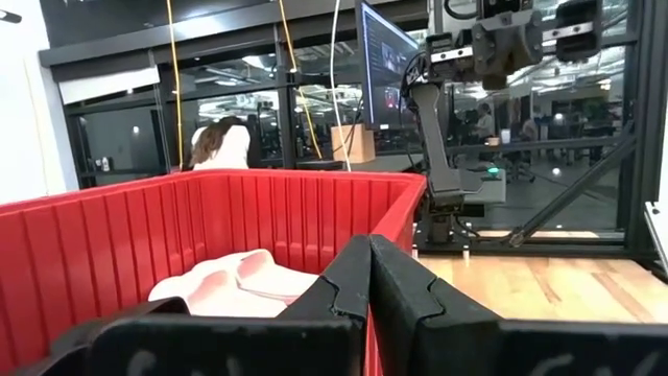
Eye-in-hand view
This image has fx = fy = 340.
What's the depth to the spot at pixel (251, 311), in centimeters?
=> 48.6 cm
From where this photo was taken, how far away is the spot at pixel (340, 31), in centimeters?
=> 332.2 cm
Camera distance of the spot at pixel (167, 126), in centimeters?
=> 391.1 cm
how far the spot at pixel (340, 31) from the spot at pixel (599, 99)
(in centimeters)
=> 251.0 cm
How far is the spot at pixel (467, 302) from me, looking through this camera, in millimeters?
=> 64 mm
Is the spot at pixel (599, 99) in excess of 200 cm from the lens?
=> yes
